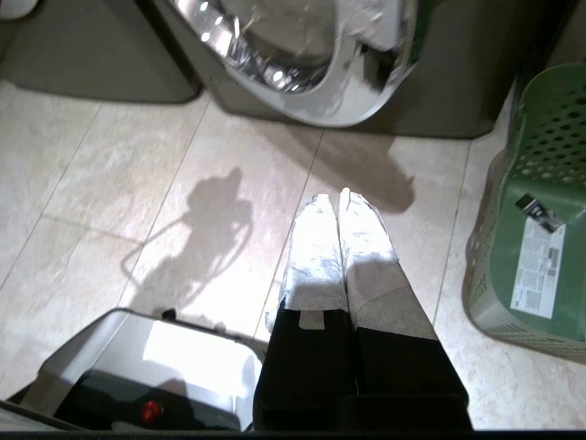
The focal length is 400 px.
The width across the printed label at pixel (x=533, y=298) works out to 7 cm.
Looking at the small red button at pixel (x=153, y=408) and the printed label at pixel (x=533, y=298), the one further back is the printed label.
